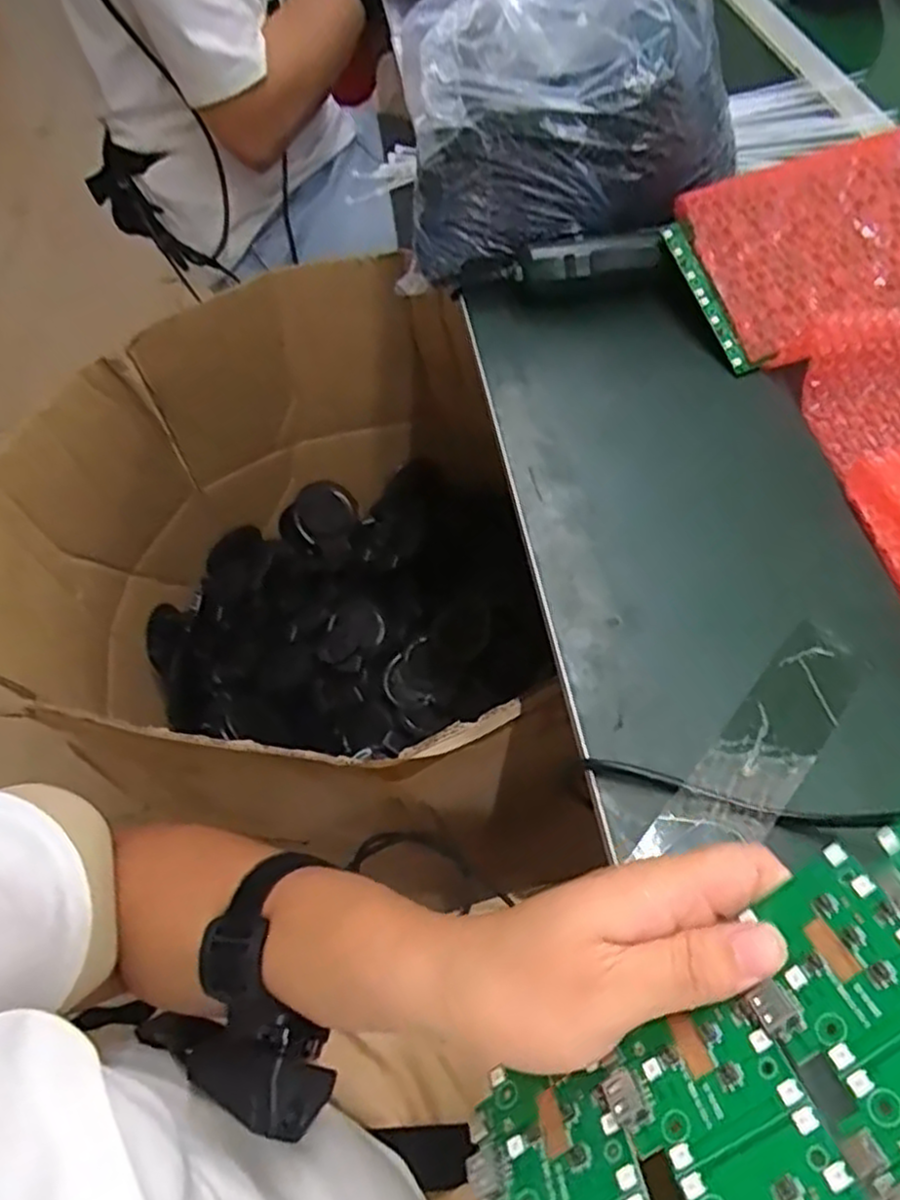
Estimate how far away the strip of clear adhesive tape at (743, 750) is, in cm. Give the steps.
Edge pixels: (811, 623), (634, 861)
Real span: about 15.0 cm
Apparent span = sqrt((811 - 634)^2 + (861 - 623)^2) = 297 px
Focal length: about 730 px
Depth = focal length * real span / apparent span = 730 * 15.0 / 297 = 36.9 cm
